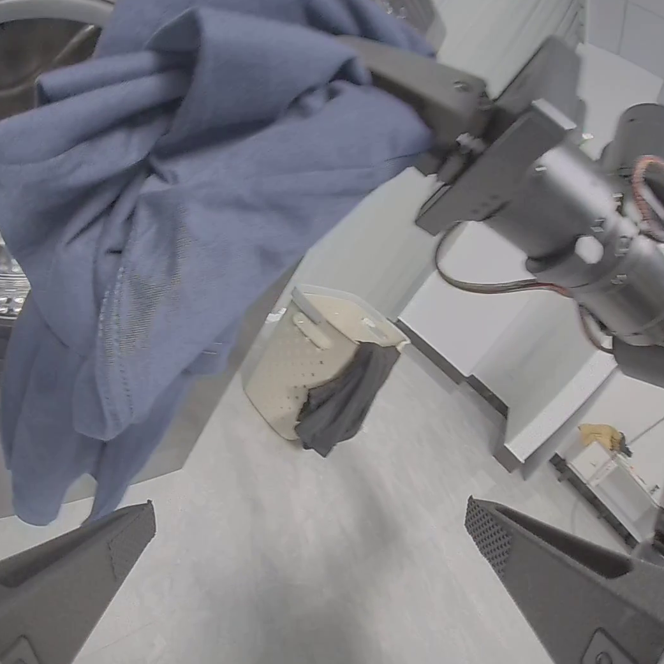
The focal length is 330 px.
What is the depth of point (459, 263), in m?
2.26
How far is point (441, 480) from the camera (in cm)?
112.1
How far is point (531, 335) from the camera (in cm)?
215.9
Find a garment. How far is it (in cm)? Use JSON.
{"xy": [335, 407], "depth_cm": 74.0}
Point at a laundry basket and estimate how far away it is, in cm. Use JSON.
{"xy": [323, 325], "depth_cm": 74.5}
